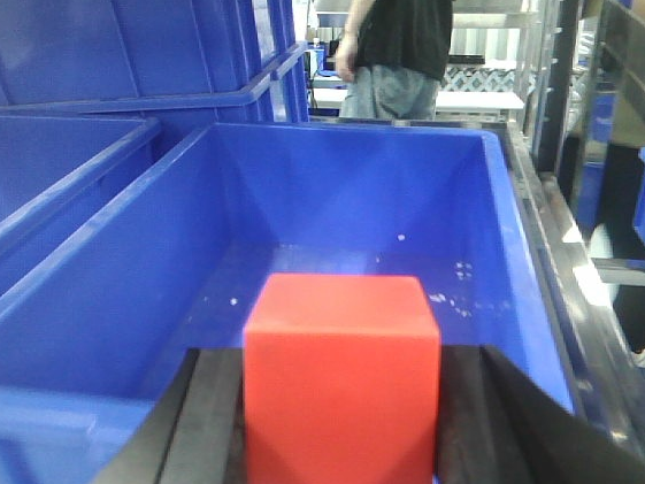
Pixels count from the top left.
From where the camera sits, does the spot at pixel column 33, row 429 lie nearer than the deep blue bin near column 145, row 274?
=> yes
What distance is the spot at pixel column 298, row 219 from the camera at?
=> around 0.744 m
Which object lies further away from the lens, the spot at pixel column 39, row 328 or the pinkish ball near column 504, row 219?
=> This image doesn't seem to have a pinkish ball in it.
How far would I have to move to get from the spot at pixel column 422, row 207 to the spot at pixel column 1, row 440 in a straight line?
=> around 0.508 m
